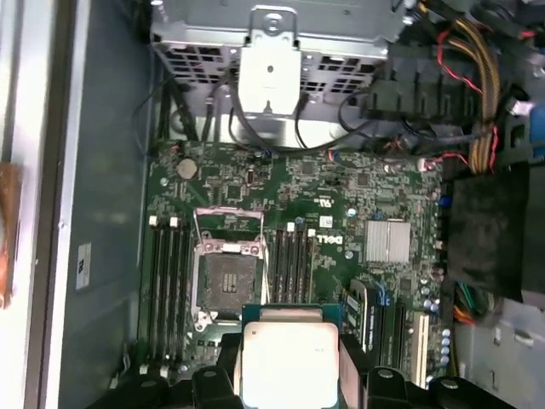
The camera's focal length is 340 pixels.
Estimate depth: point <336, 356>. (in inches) 5.9 in
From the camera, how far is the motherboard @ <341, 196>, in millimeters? 352 mm
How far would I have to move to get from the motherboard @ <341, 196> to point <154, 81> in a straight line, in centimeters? 22.7 cm
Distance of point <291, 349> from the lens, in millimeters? 148 mm
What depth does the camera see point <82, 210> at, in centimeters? 22.5 cm
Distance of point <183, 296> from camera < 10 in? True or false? false
